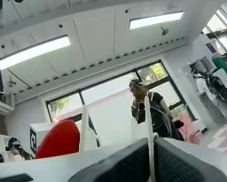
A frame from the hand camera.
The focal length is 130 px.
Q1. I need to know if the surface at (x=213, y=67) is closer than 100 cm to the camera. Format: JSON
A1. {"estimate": false}

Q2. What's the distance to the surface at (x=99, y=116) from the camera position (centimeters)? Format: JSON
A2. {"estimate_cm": 341.4}

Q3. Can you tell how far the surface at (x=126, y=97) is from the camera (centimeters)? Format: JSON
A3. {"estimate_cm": 354.7}

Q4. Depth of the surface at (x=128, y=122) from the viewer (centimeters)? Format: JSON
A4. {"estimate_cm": 334.6}

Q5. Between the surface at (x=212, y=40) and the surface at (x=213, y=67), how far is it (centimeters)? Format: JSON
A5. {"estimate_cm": 152.5}

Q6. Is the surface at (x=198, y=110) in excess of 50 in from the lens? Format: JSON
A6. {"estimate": true}

